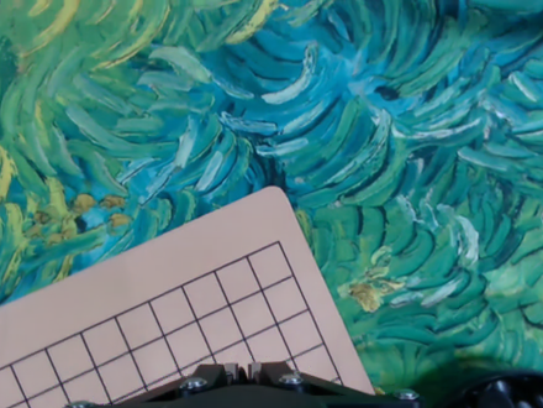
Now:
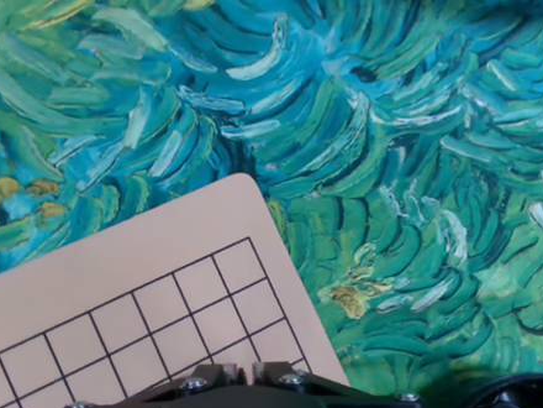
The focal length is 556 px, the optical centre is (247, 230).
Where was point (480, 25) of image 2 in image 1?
[504, 39]
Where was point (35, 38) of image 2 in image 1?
[103, 77]
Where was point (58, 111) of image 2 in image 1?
[123, 139]
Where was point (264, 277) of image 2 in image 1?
[291, 275]
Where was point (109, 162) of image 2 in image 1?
[163, 180]
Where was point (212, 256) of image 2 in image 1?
[247, 257]
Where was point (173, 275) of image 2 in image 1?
[215, 272]
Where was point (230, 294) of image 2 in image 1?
[261, 289]
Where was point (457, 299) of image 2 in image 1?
[465, 296]
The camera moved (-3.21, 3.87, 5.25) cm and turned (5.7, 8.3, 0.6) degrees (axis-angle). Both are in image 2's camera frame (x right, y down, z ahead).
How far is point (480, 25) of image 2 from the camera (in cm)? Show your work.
Same point in image 1: (504, 39)
Lens distortion: small
Corrected for the turn = (504, 39) rotated by (-5.7, -8.3, -0.6) degrees = (405, 105)
Disparity in y = 105 − 25 = 80 px
Pixels from centre = 105 − 230 = -125 px
Depth = (focal length × move down − pixels from centre × move ahead) ÷ disparity = (556 × 3.87 − (-125) × 5.25) ÷ 80 = (2151.72 − (-656.25)) ÷ 80 = 2807.97 ÷ 80 = 35.1 cm
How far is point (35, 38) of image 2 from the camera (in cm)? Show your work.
Same point in image 1: (103, 77)
Lens distortion: small
Corrected for the turn = (103, 77) rotated by (-5.7, -8.3, -0.6) degrees = (16, 131)
Disparity in y = 131 − 38 = 93 px
Pixels from centre = 131 − 230 = -99 px
Depth = (focal length × move down − pixels from centre × move ahead) ÷ disparity = (556 × 3.87 − (-99) × 5.25) ÷ 93 = (2151.72 − (-519.75)) ÷ 93 = 2671.47 ÷ 93 = 28.7 cm
